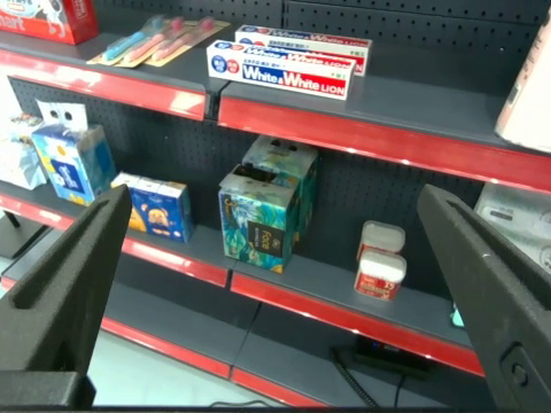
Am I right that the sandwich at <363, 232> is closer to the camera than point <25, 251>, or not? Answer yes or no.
I can't tell, because I don't see any sandwich.
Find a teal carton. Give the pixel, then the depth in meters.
<270, 207>, 0.66 metres
